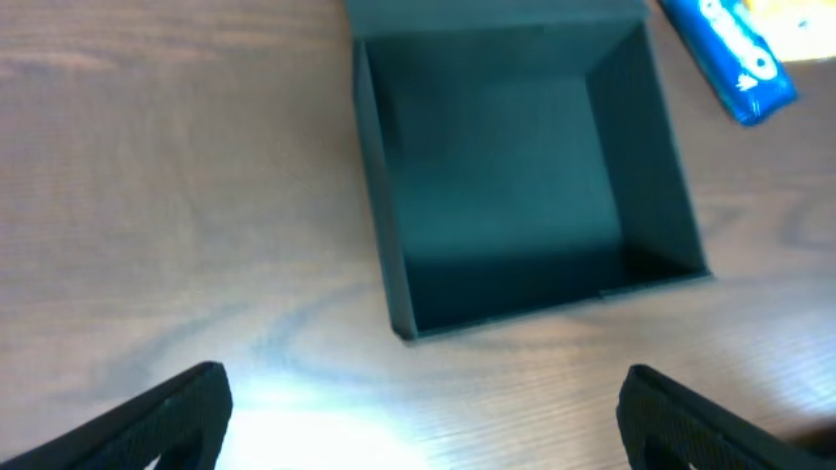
**From the camera's view, which side of the gripper, left or right, is opposite the side the Oreo packet at (741, 67) is on?
A) left
B) right**
A)

**Does moving the Oreo packet at (741, 67) to the image centre require decreasing its x-coordinate?
A) yes
B) no**
A)

